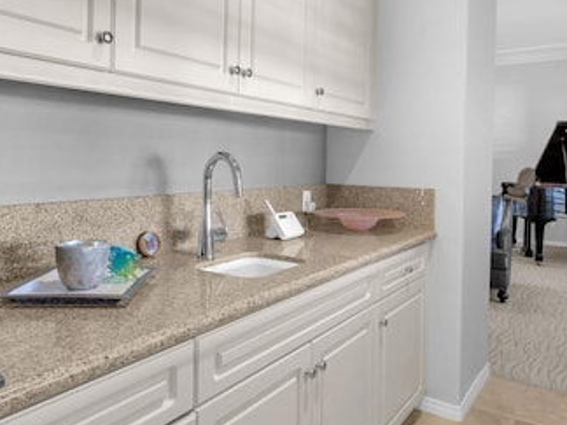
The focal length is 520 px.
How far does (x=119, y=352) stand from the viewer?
37.2 inches

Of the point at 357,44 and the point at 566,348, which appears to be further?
the point at 566,348

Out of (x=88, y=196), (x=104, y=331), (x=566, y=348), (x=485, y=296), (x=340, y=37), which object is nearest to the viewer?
(x=104, y=331)

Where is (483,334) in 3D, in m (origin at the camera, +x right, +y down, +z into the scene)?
(1.11, 0.67, 2.93)

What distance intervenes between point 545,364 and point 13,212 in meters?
3.06

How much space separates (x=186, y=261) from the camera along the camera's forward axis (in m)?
1.74

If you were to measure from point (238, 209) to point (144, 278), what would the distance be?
0.94 metres

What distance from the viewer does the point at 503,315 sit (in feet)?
13.6

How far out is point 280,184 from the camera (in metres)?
2.56

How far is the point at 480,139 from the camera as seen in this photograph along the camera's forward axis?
263cm

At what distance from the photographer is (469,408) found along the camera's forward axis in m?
2.66

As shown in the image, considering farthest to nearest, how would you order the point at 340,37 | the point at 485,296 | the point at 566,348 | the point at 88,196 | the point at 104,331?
the point at 566,348 → the point at 485,296 → the point at 340,37 → the point at 88,196 → the point at 104,331

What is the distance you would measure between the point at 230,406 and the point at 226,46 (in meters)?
1.08

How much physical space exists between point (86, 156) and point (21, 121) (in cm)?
23

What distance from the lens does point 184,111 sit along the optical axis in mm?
1976

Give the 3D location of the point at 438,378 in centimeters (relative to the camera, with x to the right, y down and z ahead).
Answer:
(76, 80, 260)

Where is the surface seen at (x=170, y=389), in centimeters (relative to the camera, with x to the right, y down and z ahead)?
(-23, 36, 109)

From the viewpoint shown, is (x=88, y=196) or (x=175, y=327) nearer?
(x=175, y=327)

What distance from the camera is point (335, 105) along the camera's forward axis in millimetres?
2305

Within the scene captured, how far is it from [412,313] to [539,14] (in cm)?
476

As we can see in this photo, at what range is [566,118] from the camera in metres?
7.18

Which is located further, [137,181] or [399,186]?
[399,186]

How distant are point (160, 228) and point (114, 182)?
250 mm
